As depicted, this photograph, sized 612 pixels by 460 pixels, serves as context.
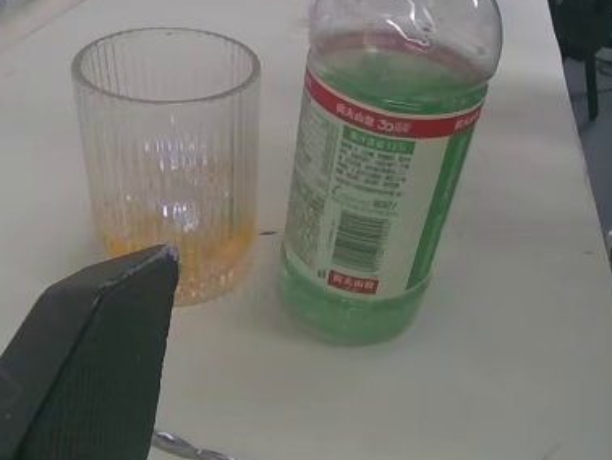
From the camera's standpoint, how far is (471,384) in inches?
9.51

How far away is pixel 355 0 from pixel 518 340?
0.153 metres

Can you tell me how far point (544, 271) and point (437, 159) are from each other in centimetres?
12.4

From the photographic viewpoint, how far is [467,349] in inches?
10.04

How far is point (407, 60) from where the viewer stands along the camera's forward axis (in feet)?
0.605

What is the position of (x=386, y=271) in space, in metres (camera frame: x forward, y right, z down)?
(0.226, 0.028, 0.014)

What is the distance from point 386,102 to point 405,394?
0.110 m

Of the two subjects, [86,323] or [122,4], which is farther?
[122,4]

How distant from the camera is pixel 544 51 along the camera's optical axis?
49.7 cm

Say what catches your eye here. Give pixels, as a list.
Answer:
- glass [165,159]

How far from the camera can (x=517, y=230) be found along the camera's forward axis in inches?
12.49

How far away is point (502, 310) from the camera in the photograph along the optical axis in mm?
272

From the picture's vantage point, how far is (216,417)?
8.89 inches

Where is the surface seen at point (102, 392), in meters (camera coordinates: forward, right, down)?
(0.072, -0.022, 0.018)

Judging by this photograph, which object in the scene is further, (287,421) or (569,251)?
(569,251)

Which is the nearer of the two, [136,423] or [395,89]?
[136,423]

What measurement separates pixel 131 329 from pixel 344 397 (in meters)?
0.165

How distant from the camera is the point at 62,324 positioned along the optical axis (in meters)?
0.070
